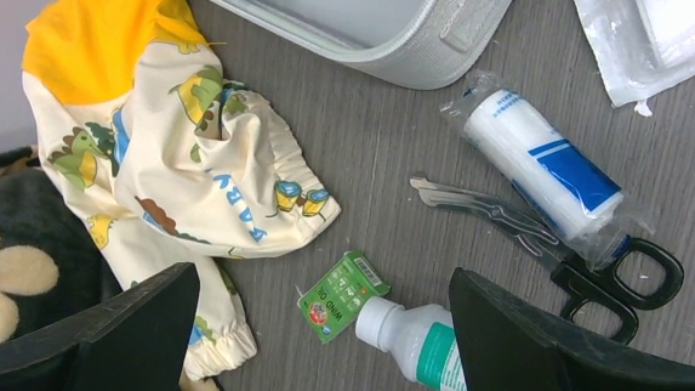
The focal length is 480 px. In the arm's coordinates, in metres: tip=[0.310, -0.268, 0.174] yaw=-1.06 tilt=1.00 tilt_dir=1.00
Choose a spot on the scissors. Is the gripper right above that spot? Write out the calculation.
Scissors: at (588, 285)
Where the gripper would land: (480, 241)
Gap right in the picture: about 0.057 m
Gap up in the picture: about -0.018 m
Picture right, in the arm's axes = (cos(yaw), sin(yaw)) = (cos(-1.06), sin(-1.06)) = (0.489, -0.872)
Picture up, in the arm's axes = (-sin(yaw), cos(yaw)) = (0.872, 0.489)
Move = gap right * picture right + gap up * picture up = 0.057 * (0.489, -0.872) + (-0.018) * (0.872, 0.489) = (0.012, -0.059) m
New position = tip + move = (0.310, -0.268) + (0.012, -0.059) = (0.322, -0.327) m
Length of the move = sqrt(0.012^2 + (-0.059)^2) = 0.060 m
Lined up (within 0.02 m)? 0.060 >= 0.02, so no
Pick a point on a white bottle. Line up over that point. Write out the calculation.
White bottle: at (419, 336)
Where the gripper would land: (480, 241)
Gap right in the picture: about -0.018 m
Gap up in the picture: about -0.049 m
Picture right, in the arm's axes = (cos(yaw), sin(yaw)) = (cos(-1.06), sin(-1.06)) = (0.489, -0.872)
Picture up, in the arm's axes = (-sin(yaw), cos(yaw)) = (0.872, 0.489)
Move = gap right * picture right + gap up * picture up = -0.018 * (0.489, -0.872) + (-0.049) * (0.872, 0.489) = (-0.052, -0.008) m
New position = tip + move = (0.310, -0.268) + (-0.052, -0.008) = (0.258, -0.276) m
Length of the move = sqrt((-0.052)^2 + (-0.008)^2) = 0.053 m
Already lined up (within 0.02 m)? 0.053 >= 0.02, so no
